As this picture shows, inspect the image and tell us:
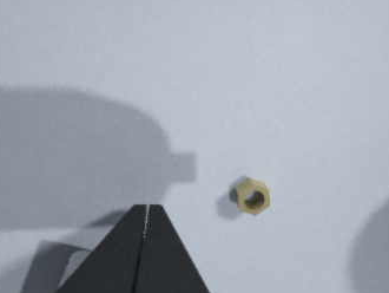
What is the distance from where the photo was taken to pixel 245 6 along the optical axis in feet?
0.439

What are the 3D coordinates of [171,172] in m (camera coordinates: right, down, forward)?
(-0.010, 0.011, 0.154)

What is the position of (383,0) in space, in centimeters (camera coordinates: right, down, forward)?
(7.0, -5.4, 13.9)

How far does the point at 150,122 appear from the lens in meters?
0.145

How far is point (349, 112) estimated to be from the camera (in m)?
0.154

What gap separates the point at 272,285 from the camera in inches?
7.11

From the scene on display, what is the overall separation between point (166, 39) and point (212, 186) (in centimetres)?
6.3

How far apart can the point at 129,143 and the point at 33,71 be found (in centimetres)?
4.4

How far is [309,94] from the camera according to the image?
0.488ft

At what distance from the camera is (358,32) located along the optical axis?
0.142 m

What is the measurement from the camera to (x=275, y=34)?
13.9 centimetres

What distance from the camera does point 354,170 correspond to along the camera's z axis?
16.4 centimetres

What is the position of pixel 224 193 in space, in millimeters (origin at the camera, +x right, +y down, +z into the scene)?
(13, 20, 160)

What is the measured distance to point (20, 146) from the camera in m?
0.142
